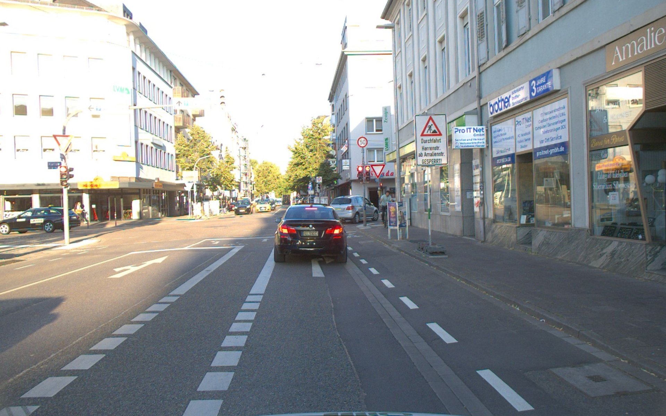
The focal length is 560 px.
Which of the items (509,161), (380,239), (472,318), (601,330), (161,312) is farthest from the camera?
(380,239)

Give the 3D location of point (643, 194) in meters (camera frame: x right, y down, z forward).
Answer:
(5.88, -0.18, 10.79)

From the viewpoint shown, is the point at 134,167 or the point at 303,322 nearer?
the point at 303,322

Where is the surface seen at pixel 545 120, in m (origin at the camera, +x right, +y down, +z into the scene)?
(4.65, -1.81, 12.61)

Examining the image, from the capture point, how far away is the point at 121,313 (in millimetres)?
7872

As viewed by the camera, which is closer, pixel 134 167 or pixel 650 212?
pixel 650 212

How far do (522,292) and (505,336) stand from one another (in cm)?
221

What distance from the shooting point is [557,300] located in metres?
7.54

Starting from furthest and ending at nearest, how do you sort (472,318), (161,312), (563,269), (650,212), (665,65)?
(563,269), (650,212), (665,65), (161,312), (472,318)

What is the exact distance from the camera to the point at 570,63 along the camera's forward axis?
11328 millimetres

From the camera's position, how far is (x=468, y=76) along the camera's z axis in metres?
18.6

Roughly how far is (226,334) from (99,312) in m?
2.56

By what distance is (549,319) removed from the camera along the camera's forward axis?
6690 mm

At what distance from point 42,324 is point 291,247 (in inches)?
268

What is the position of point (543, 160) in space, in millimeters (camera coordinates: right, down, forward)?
(5223, -1072, 14258)

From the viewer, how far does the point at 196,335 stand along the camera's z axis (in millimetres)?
6554

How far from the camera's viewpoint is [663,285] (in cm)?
818

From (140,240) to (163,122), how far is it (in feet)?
124

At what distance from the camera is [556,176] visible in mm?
13990

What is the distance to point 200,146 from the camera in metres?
55.8

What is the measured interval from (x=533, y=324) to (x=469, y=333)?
30.7 inches

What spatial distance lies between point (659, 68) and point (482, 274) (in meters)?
4.27
